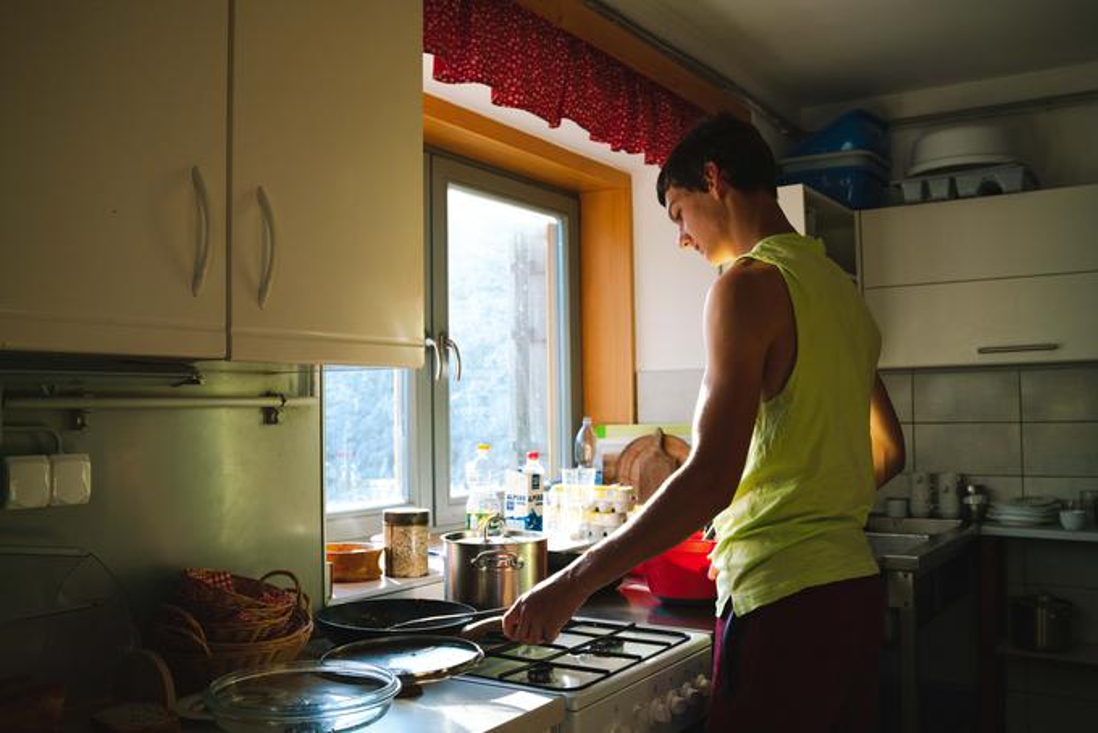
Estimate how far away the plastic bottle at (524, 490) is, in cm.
244.9
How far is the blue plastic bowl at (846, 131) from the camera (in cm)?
351.8
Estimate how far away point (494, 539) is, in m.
1.978
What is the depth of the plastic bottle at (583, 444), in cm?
297.3
